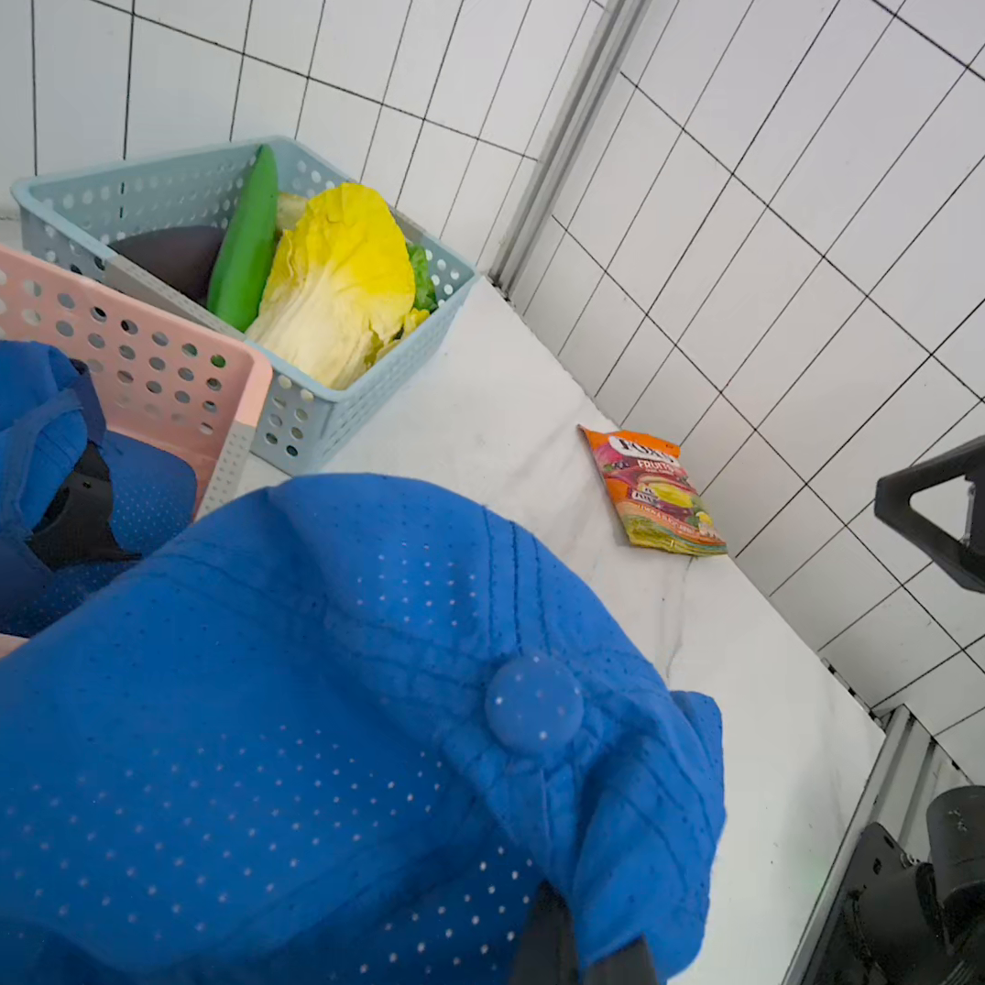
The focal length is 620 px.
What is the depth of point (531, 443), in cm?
61.1
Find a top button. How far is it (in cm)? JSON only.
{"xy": [535, 705], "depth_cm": 9.3}
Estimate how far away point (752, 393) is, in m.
0.68
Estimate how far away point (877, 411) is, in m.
0.61
